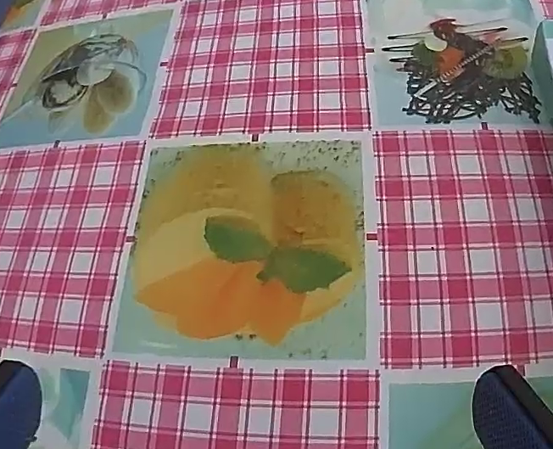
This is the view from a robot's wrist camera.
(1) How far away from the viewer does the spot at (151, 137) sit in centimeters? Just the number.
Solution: 28.5
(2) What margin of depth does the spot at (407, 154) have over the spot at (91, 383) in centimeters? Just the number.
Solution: 3.7
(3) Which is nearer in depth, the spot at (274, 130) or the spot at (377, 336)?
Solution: spot at (377, 336)
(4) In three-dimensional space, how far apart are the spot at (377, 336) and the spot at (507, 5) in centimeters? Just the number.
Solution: 23.6
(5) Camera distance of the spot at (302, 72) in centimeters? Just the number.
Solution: 29.5
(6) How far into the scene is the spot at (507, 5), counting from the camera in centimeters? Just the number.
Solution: 29.9
